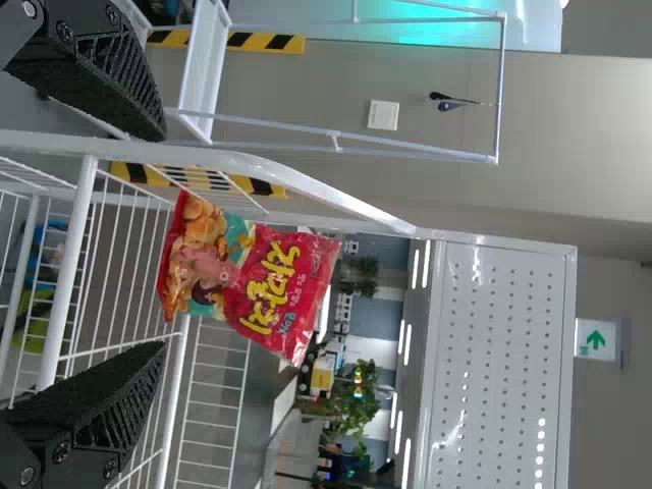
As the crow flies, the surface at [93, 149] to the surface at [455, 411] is 51 centimetres.
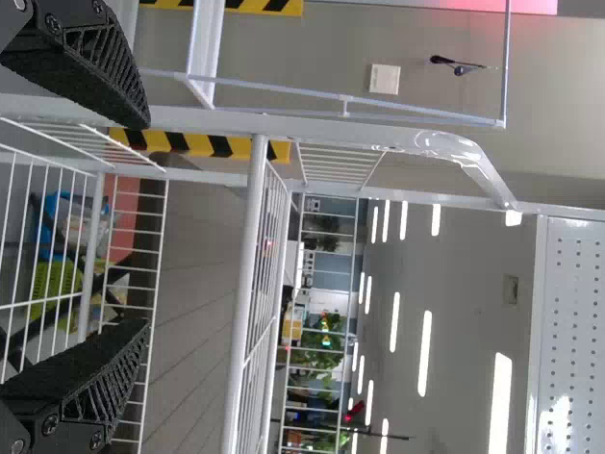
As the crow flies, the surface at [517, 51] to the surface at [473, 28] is 20 centimetres.
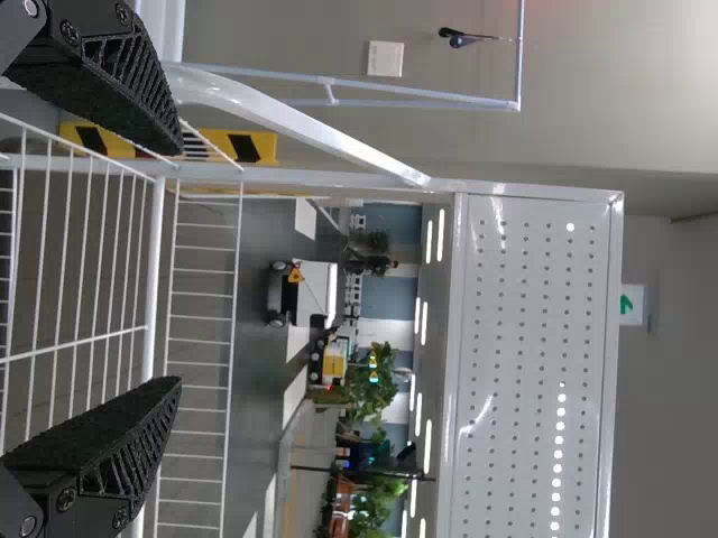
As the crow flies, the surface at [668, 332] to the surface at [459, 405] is 224 centimetres.
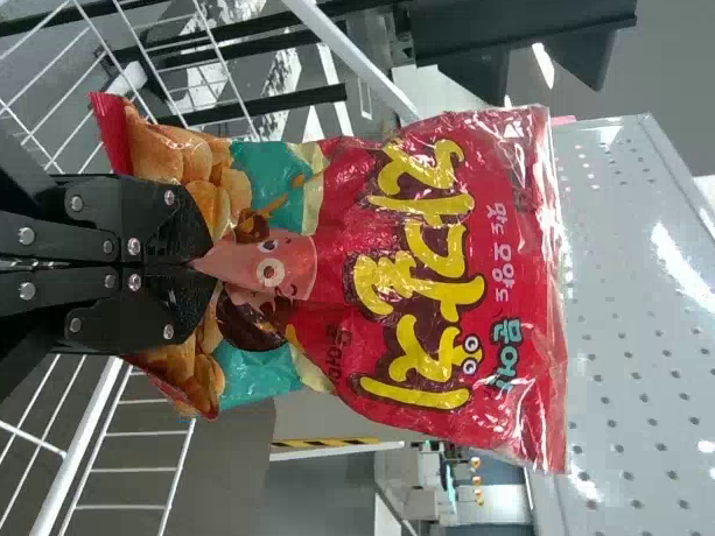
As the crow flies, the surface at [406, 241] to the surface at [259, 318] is 6 centimetres.
